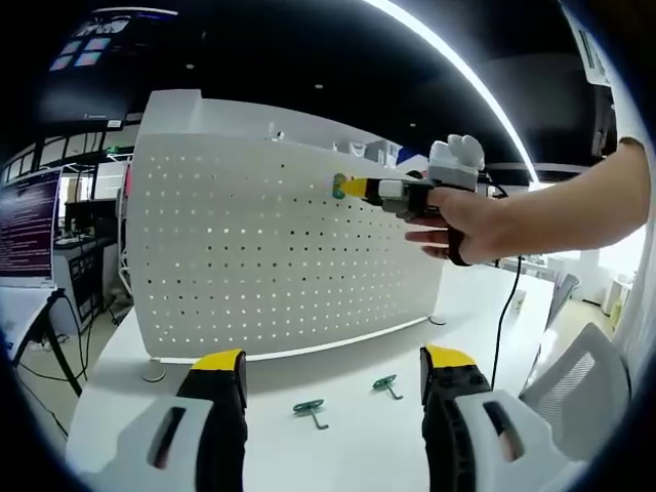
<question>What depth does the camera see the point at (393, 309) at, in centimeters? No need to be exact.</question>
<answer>Roughly 49 centimeters.</answer>
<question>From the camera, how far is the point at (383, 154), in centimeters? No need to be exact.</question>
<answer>Roughly 276 centimeters.</answer>
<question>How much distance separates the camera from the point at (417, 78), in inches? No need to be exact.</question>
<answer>Roughly 72 inches.</answer>
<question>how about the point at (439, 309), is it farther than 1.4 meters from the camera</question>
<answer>Nope.</answer>
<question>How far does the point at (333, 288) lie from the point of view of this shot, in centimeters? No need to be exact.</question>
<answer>Roughly 40 centimeters.</answer>
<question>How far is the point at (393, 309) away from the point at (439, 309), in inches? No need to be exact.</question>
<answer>Roughly 11 inches.</answer>
